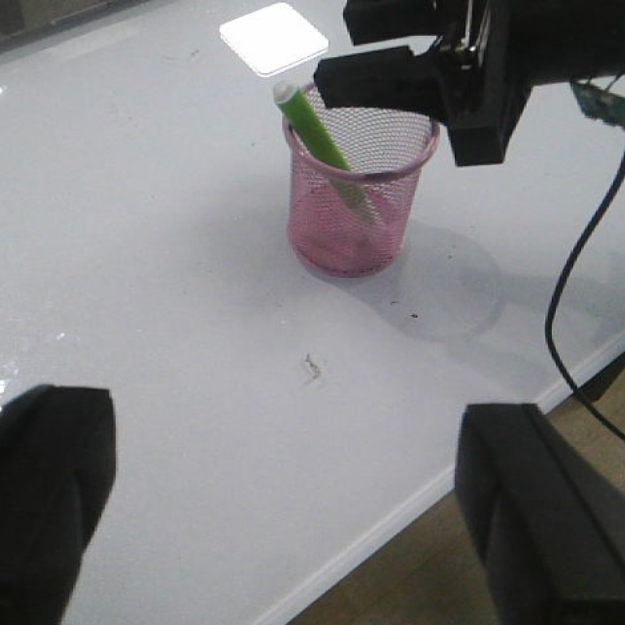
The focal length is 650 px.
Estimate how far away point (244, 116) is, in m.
0.52
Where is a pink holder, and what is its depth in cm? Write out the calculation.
Location: (347, 218)
Opposite edges: (291, 173), (411, 204)
Span in pixels = sqrt((411 - 291)^2 + (204 - 173)^2) = 124 px
Actual span: about 7.3 cm
Depth = focal length * actual span / span in pixels = 650 * 7.3 / 124 = 38.3 cm
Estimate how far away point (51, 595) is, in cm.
8.0
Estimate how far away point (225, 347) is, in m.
0.40
